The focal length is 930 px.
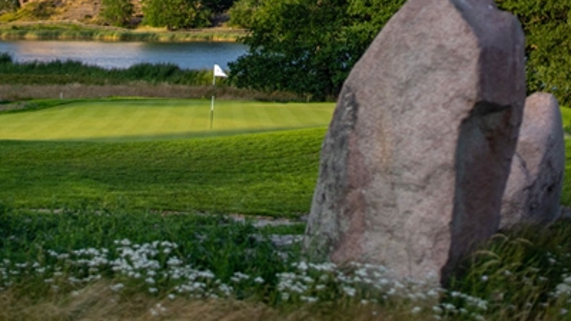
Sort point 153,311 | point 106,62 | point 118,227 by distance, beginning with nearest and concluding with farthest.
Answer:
point 153,311
point 118,227
point 106,62

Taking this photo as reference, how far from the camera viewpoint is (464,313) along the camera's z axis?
225 inches

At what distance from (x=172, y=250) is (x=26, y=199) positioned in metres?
6.68

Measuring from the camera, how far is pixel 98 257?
6.53 m

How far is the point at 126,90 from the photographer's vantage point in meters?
39.8

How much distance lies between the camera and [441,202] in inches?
245

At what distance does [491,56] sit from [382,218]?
51.7 inches

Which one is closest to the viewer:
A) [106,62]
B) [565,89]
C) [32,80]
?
[565,89]

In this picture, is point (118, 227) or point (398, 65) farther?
point (118, 227)

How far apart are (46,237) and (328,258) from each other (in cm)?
258

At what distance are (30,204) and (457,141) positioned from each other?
790cm

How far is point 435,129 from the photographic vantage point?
6240 mm

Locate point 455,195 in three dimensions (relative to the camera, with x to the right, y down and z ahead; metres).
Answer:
(1.13, 0.23, 6.25)

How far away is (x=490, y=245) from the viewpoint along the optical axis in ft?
21.6

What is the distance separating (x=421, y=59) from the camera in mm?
6365

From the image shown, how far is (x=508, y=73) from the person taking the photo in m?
6.40

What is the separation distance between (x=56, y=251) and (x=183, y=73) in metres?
41.0

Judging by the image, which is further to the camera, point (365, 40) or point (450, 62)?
point (365, 40)

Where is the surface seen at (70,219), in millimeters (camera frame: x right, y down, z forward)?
(-2020, 560, 8704)

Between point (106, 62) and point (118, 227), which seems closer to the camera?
point (118, 227)

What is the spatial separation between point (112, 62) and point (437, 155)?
61945 mm

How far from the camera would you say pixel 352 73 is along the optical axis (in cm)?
677

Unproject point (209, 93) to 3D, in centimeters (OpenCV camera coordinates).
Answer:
(-318, -279, 3886)
